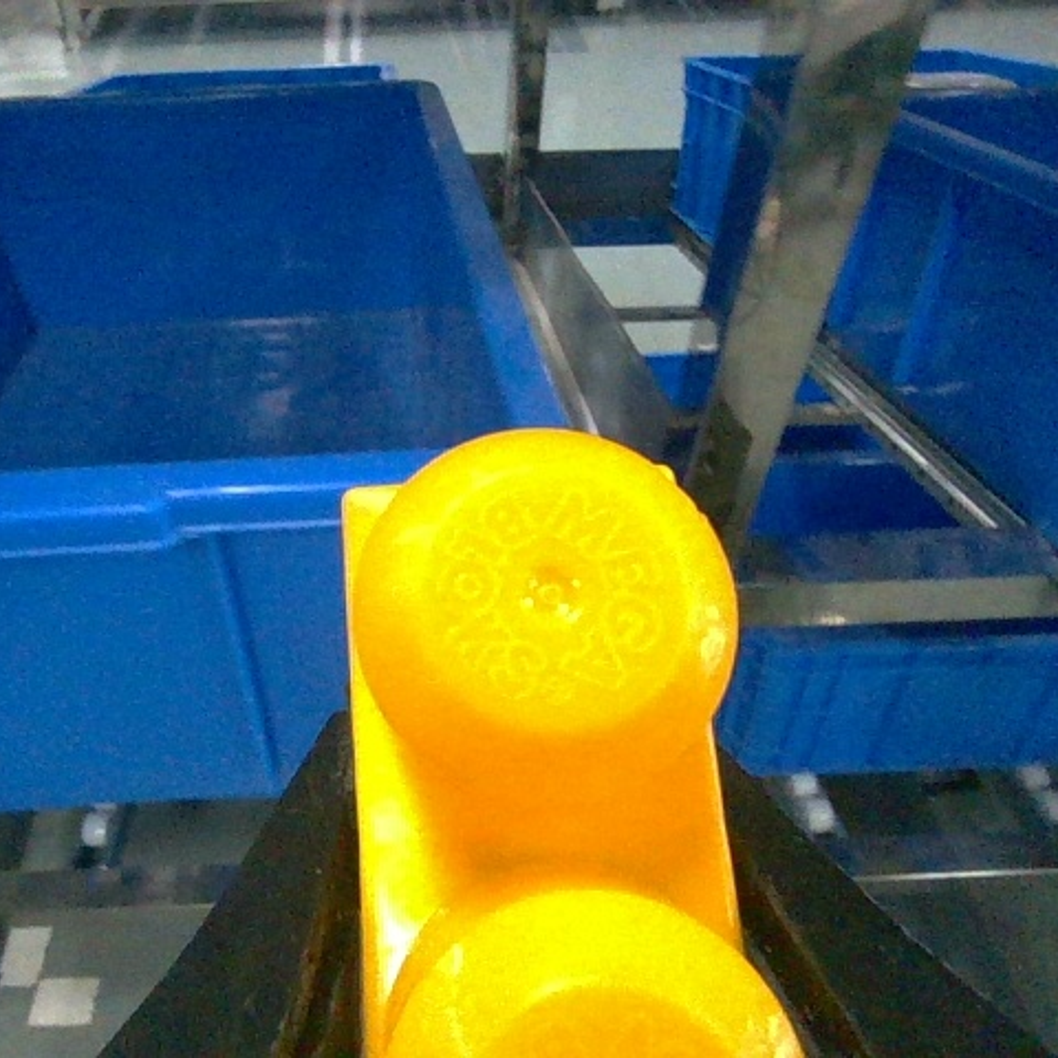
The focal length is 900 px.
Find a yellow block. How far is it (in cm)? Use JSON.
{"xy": [549, 750], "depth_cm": 6.3}
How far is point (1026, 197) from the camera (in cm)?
46.8
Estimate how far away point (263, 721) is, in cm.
32.2
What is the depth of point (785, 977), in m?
0.067
